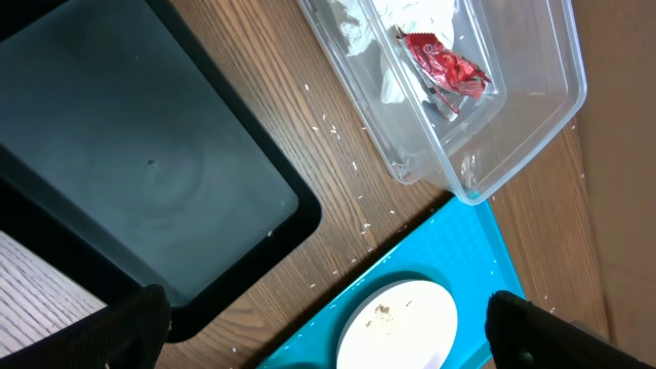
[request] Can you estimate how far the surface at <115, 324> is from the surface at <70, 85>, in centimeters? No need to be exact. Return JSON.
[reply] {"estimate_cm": 26}
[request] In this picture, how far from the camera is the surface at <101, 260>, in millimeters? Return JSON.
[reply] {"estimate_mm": 286}
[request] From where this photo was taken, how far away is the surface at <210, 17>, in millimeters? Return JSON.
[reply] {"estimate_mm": 281}
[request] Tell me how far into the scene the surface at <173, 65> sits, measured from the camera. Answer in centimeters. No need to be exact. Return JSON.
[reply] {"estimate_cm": 28}
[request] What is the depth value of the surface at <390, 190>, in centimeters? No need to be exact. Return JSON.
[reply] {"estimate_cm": 40}
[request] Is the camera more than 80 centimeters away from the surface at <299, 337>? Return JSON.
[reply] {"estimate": false}
